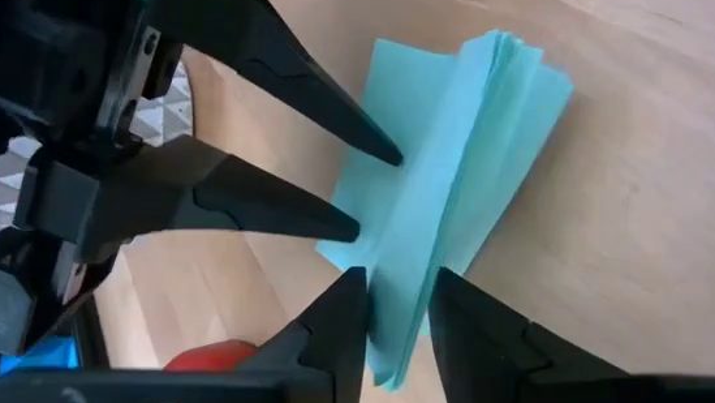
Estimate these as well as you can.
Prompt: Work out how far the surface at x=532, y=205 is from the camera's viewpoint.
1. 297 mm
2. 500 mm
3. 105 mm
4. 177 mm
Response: 3. 105 mm

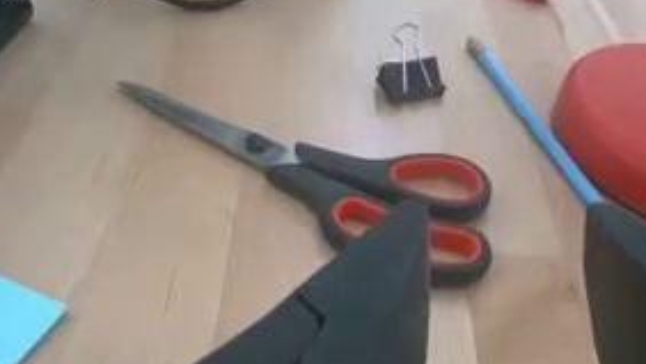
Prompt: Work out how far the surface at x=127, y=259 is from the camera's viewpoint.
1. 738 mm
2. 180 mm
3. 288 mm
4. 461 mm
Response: 3. 288 mm

